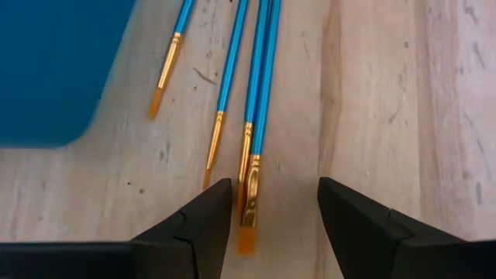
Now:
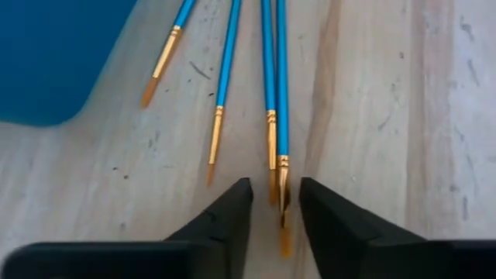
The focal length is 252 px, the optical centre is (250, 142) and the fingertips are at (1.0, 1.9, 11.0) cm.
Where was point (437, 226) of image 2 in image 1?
[452, 214]
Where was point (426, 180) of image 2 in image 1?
[439, 169]
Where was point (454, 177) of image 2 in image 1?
[466, 163]
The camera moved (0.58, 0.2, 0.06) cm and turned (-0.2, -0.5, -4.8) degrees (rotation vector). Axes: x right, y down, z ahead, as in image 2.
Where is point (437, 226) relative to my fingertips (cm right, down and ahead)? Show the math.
In image 1: (452, 214)
Lens distortion: small
Corrected for the turn = (452, 214) rotated by (0.2, 0.5, 4.8) degrees = (449, 230)
Disparity in x = 449 - 437 = 12 px
Pixels from centre = 449 - 250 = 199 px
Depth = (focal length × move right - pixels from centre × move ahead) / disparity = (252 × 0.58 - 199 × 0.06) / 12 = (146.16 - 11.94) / 12 = 134.22 / 12 = 11.2 cm
Right of the camera ≈ 8.5 cm
Down from the camera ≈ 3.8 cm
From the fingertips = (right, down, depth) - fingertips = (8.5, 3.8, 11.2) - (1.0, 1.9, 11.0) = (7.5, 1.9, 0.2) cm
Between the fingers? no
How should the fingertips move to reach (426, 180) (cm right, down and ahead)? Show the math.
In image 1: (439, 169)
Lens distortion: small
Corrected for the turn = (439, 169) rotated by (0.2, 0.5, 4.8) degrees = (439, 184)
Disparity in x = 439 - 426 = 13 px
Pixels from centre = 439 - 250 = 189 px
Depth = (focal length × move right - pixels from centre × move ahead) / disparity = (252 × 0.58 - 189 × 0.06) / 13 = (146.16 - 11.34) / 13 = 134.82 / 13 = 10.4 cm
Right of the camera = (x - centre x) × depth / focal length = (426 - 250) × 10.4 / 252 = 7.3 cm
Down from the camera = (y - centre y) × depth / focal length = (180 - 142) × 10.4 / 252 = 1.6 cm
From the fingertips = (right, down, depth) - fingertips = (7.3, 1.6, 10.4) - (1.0, 1.9, 11.0) = (6.3, -0.3, -0.6) cm
Between the fingers? no
